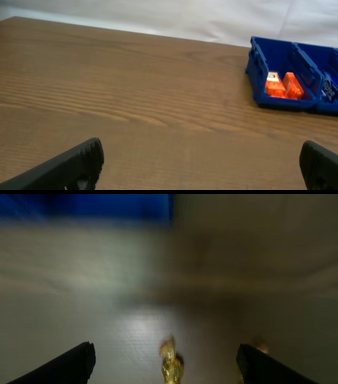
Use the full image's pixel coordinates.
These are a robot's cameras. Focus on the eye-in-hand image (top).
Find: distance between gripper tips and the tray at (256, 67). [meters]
0.330
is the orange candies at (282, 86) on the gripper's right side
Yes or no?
Yes.
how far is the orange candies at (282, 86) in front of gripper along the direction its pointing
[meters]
0.284
